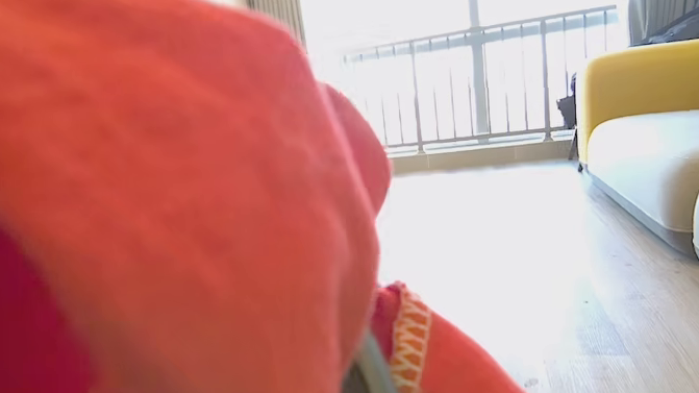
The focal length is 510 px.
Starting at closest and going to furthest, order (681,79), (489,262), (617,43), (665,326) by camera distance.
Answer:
1. (665,326)
2. (489,262)
3. (681,79)
4. (617,43)

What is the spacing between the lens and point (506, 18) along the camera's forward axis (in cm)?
333.5

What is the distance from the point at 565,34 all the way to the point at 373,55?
1190 mm

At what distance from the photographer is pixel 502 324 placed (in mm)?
1438

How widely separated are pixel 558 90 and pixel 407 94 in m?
0.938

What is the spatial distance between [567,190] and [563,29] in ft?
3.921

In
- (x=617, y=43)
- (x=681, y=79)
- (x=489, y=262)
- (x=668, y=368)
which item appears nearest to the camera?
(x=668, y=368)

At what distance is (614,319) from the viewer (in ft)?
4.606

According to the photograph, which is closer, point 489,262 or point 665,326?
point 665,326

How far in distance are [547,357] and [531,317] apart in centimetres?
19.8

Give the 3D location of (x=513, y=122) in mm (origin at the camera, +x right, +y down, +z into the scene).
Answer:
(1062, -482, 3503)

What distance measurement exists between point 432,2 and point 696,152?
2.190m

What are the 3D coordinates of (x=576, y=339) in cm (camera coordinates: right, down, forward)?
(54.0, 34.1, 132.9)

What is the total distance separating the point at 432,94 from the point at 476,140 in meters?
0.422

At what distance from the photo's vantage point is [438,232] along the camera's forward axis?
2.252m

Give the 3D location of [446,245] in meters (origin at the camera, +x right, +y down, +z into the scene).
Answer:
(0.375, 0.192, 2.103)

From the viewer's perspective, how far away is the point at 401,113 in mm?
3640

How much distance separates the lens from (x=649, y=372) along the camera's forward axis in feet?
3.840

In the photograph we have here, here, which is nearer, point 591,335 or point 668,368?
point 668,368

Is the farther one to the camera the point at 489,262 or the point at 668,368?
the point at 489,262

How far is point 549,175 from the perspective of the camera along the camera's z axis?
299.4cm

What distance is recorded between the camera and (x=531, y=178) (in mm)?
2998

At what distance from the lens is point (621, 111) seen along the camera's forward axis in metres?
2.507
